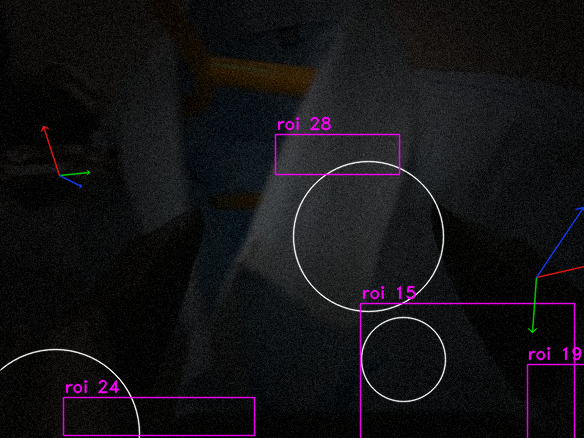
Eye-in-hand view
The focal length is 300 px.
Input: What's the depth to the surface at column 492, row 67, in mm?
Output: 558mm
